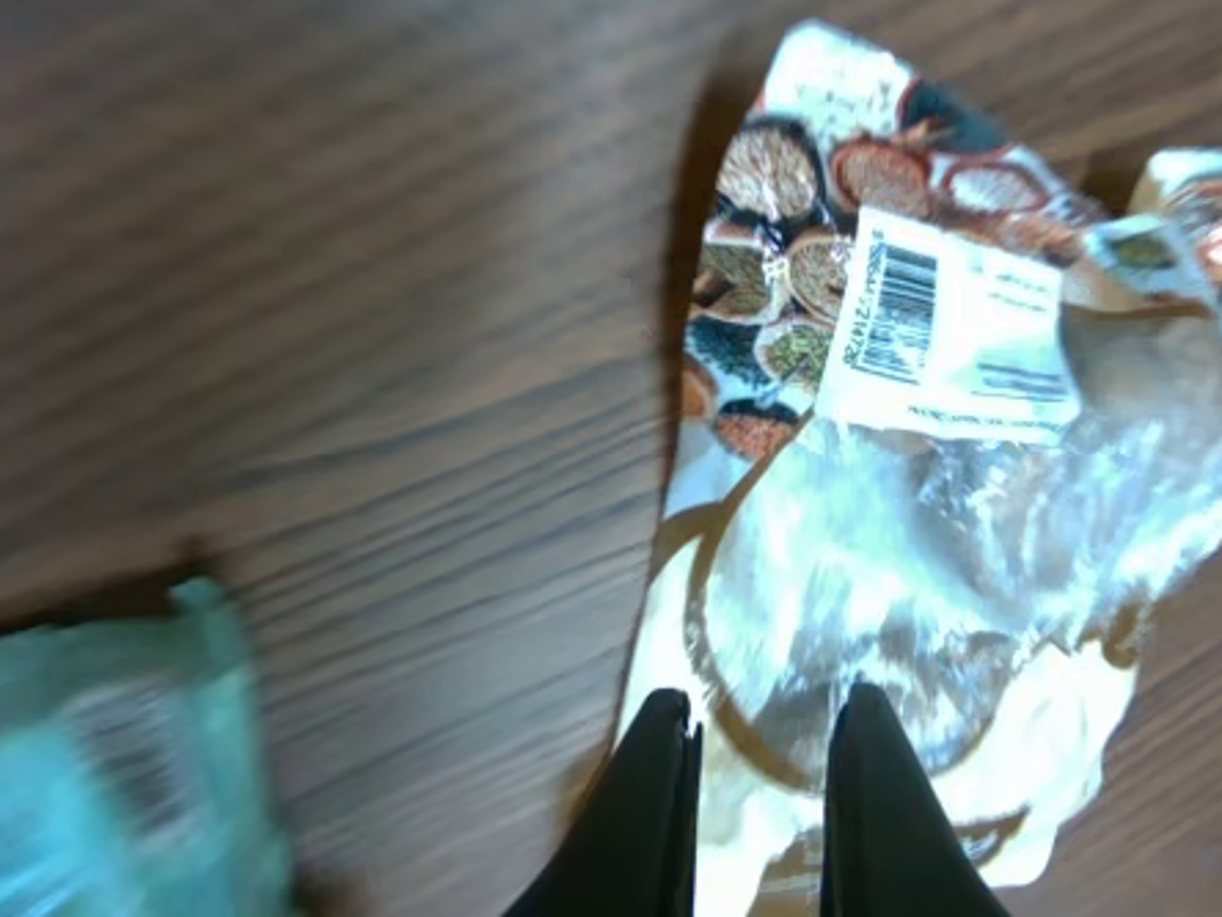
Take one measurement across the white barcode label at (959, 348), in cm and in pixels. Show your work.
Physical size ~ 3.7 cm
Opposite edges: (940, 437), (983, 246)
Size in pixels = sqrt((983 - 940)**2 + (437 - 246)**2) = 196 px
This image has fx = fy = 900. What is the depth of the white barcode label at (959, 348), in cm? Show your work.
Distance = focal length * physical size / size in pixels = 900 * 3.7 / 196 = 17.0 cm
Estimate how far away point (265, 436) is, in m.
0.17
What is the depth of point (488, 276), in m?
0.17
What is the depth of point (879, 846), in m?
0.06
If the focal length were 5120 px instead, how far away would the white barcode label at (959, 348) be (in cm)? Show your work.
Distance = focal length * physical size / size in pixels = 5120 * 3.7 / 196 = 96.7 cm
